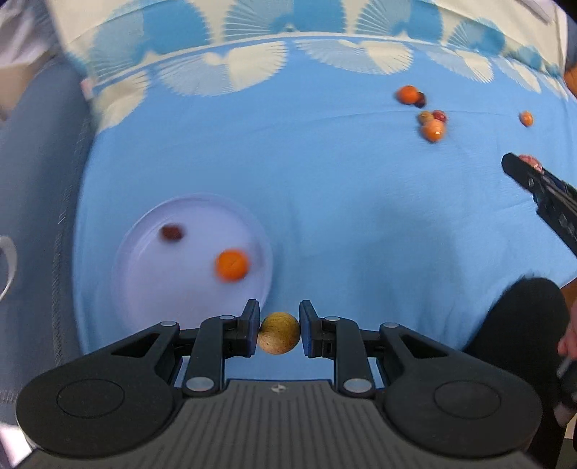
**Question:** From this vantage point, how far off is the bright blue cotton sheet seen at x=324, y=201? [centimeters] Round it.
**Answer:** roughly 34 centimeters

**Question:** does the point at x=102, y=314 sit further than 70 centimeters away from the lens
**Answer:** no

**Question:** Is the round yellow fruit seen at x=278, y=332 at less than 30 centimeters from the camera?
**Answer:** yes

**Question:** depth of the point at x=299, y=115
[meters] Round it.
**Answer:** roughly 0.40 meters

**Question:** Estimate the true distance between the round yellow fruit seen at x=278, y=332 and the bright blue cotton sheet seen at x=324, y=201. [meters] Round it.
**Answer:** roughly 0.24 meters

